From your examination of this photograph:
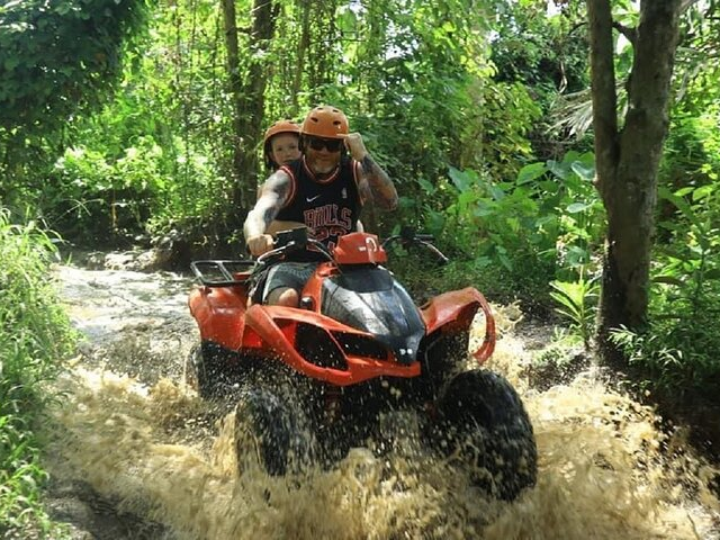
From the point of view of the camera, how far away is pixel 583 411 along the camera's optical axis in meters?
4.25

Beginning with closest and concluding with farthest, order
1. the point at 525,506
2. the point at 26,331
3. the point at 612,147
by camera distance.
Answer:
the point at 525,506, the point at 26,331, the point at 612,147

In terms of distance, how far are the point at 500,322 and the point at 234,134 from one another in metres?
5.21

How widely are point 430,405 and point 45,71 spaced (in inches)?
157

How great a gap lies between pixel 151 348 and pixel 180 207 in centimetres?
461

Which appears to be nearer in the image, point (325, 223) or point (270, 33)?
point (325, 223)

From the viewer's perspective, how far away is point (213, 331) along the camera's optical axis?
4.17m

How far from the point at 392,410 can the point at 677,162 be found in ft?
18.1

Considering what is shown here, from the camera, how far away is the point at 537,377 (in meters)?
5.10

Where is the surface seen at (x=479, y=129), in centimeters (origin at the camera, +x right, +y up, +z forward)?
(135, 158, 884)

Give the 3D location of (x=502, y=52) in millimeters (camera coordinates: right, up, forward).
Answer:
(2207, 3377, 12160)

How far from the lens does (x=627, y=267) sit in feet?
14.8

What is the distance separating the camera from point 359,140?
13.1 ft

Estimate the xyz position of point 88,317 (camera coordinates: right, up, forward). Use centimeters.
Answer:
(-236, -42, 673)

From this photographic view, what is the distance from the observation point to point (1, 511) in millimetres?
2592

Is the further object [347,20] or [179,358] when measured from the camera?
[347,20]

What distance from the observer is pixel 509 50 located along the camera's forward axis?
11448mm

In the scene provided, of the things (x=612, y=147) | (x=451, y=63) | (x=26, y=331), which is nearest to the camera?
(x=26, y=331)

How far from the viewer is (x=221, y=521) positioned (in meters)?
3.02

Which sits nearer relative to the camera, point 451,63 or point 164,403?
point 164,403

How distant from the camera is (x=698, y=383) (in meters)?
4.00

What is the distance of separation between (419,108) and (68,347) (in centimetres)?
490

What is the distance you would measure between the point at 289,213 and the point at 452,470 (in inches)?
68.2
